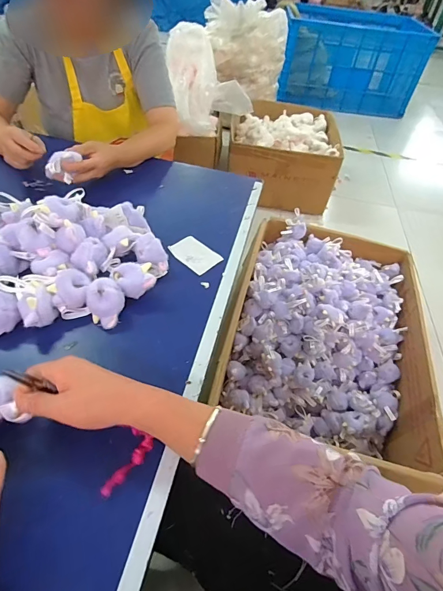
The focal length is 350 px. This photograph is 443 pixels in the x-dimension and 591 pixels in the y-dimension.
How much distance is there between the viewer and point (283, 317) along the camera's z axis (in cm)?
94.0

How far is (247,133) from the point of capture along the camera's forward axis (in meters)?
1.74

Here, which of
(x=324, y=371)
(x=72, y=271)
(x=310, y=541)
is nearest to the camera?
(x=310, y=541)

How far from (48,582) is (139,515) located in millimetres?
87

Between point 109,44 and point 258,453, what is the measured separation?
91.8cm

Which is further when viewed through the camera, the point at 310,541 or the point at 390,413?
the point at 390,413

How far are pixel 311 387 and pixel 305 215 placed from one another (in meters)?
0.99

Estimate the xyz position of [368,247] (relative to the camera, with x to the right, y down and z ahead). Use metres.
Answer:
(0.478, -0.157, 1.134)

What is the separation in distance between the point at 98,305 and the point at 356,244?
3.024 ft

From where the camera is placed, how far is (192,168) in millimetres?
839

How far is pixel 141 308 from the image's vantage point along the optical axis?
52.0cm

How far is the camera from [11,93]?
827 mm

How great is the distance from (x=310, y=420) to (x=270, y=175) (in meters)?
1.10

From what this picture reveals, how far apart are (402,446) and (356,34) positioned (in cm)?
256.2

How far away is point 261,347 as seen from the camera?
911 mm

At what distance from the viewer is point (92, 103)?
0.87m

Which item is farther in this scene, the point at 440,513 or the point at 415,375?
the point at 415,375

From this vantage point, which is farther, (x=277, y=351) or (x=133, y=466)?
(x=277, y=351)

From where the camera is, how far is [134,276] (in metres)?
0.51

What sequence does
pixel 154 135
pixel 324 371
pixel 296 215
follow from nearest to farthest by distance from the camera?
pixel 154 135
pixel 324 371
pixel 296 215

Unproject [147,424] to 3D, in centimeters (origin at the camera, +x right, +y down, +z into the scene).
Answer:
(-7.7, 13.5, 36.6)

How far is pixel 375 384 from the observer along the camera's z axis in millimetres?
945

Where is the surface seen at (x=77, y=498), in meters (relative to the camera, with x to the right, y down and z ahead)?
(-0.146, 0.205, 0.351)
